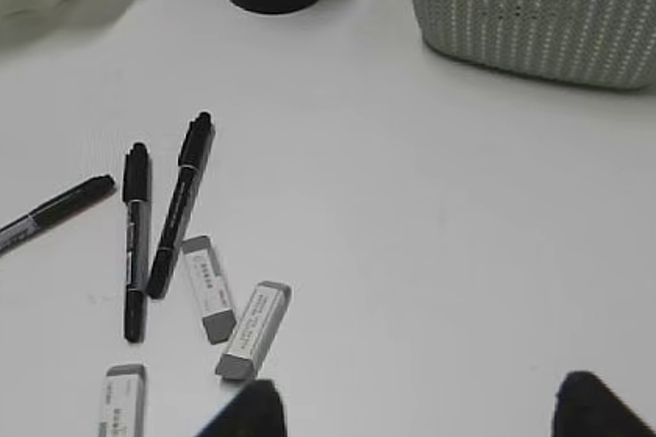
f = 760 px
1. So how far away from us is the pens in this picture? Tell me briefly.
It's roughly 41.8 centimetres from the lens.
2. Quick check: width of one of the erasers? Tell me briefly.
Probably around 1.9 centimetres.
